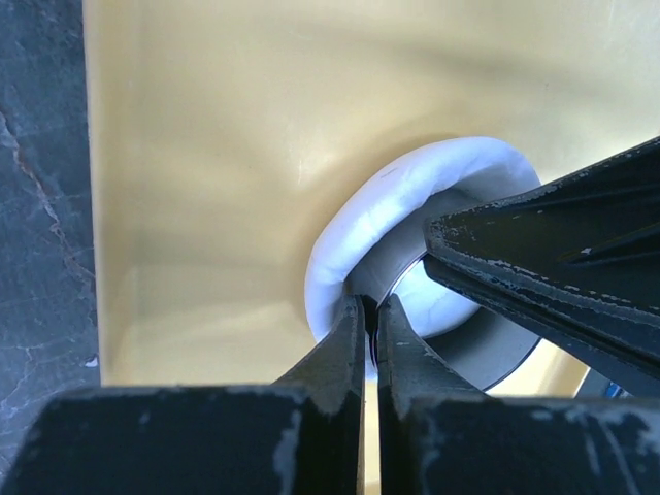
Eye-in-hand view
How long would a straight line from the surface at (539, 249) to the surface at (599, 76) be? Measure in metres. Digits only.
0.095
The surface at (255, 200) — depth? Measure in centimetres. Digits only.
13.9
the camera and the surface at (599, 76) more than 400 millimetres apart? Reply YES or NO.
NO
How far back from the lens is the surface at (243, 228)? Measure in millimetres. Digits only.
142
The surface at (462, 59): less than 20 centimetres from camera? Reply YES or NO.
YES
